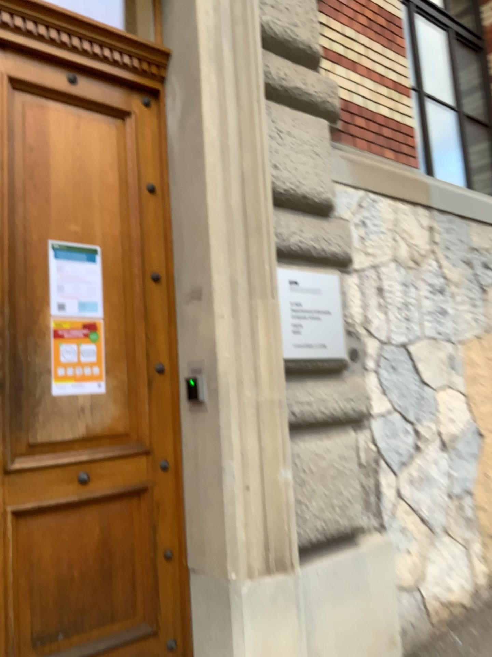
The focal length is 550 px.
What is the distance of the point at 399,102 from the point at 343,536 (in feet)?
8.87

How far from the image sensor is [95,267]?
7.43ft

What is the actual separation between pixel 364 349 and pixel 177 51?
1.66 m

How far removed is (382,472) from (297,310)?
983mm

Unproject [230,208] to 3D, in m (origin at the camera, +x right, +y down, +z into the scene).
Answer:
(-0.06, -0.46, 2.26)

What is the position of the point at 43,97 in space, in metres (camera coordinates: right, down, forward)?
(-0.82, -0.90, 2.23)

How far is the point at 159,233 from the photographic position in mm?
2447

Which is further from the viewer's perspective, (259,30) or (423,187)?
(423,187)

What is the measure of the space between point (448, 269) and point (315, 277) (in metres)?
1.31

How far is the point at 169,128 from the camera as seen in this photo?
8.14 ft

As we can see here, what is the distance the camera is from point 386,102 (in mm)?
3488

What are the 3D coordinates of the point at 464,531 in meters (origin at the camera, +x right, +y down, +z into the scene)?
(1.26, 1.20, 3.16)

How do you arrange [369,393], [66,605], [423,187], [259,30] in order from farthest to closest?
[423,187] > [369,393] > [259,30] > [66,605]

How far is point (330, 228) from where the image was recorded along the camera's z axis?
2701mm

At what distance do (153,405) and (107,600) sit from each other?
755 millimetres

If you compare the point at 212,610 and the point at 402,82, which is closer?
the point at 212,610

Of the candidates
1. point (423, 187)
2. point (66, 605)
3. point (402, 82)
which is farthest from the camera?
point (402, 82)

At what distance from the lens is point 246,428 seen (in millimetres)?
2154

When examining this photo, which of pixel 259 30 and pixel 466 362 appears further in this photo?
pixel 466 362

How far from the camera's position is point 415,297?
3.17 meters

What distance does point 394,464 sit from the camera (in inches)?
112

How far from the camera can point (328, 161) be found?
110 inches

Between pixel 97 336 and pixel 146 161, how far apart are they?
2.73ft
